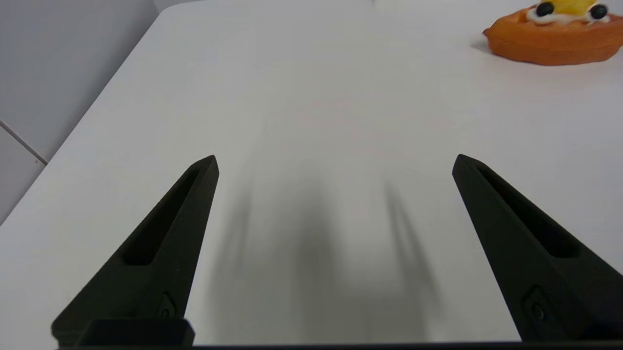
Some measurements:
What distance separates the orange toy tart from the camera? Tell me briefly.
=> Estimated at 27.5cm.
